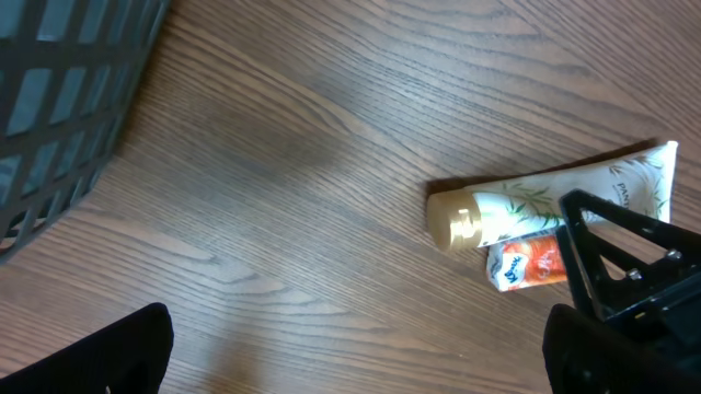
Operator: Which object has the greater depth, the point at (676,149) or the point at (378,48)?
Robot: The point at (676,149)
Operator: Which object has the greater depth, the point at (631,21) or the point at (160,325)?
Robot: The point at (631,21)
Operator: Which object has the greater depth, the point at (72,43) or the point at (215,82)?
Robot: The point at (215,82)
